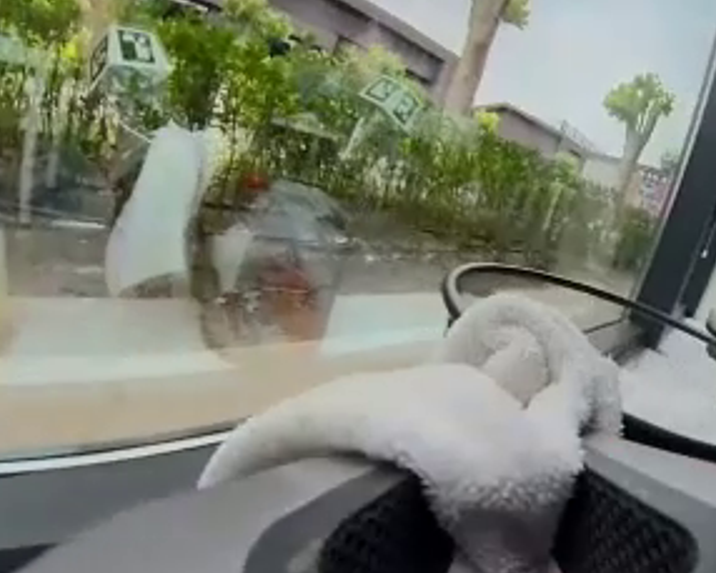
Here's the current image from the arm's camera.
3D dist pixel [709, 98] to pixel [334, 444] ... 1088 mm
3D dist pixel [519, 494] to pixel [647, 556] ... 30 mm
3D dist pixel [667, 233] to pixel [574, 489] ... 951 mm
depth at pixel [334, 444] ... 89 mm
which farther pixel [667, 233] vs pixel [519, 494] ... pixel [667, 233]
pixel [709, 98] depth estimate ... 582 mm
